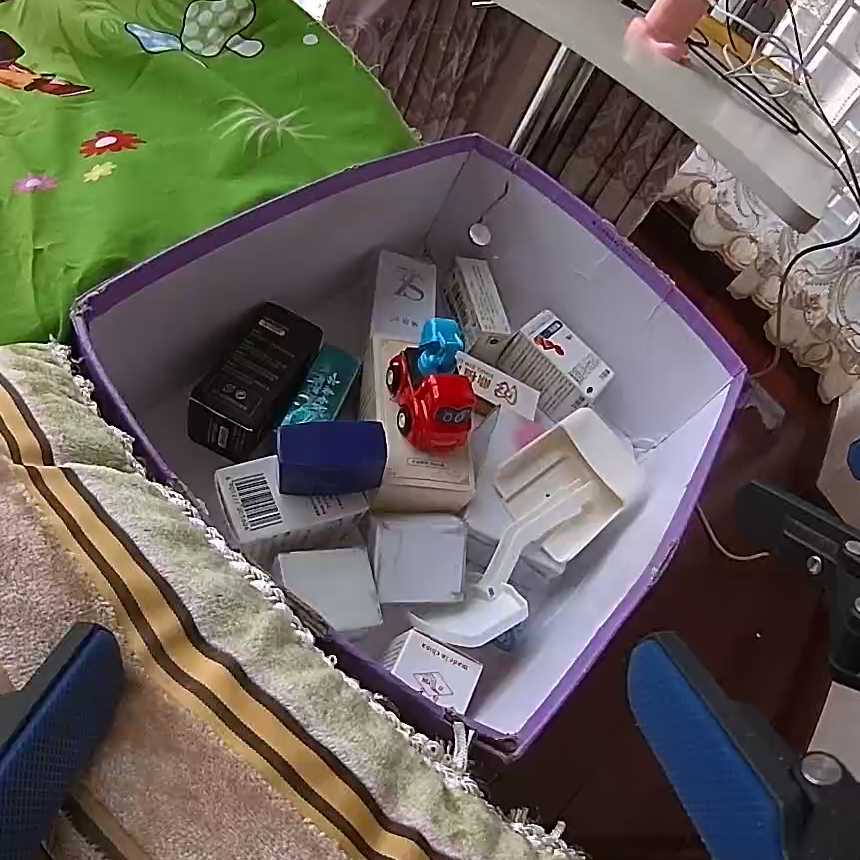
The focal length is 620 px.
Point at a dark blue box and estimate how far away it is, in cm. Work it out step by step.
Position in the image: (333, 454)
Opposite edges: (277, 462), (385, 454)
Span in pixels = sqrt((385 - 277)^2 + (462 - 454)^2) = 108 px
True span: about 4.8 cm
Depth = focal length * true span / span in pixels = 620 * 4.8 / 108 = 27.6 cm
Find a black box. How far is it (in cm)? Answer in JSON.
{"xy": [251, 377], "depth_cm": 31.3}
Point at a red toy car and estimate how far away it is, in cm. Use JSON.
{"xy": [433, 392], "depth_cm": 28.8}
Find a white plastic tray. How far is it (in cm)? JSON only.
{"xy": [568, 473], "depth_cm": 33.7}
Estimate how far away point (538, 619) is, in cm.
31.3
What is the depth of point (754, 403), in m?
1.327
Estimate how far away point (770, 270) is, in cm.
128.0
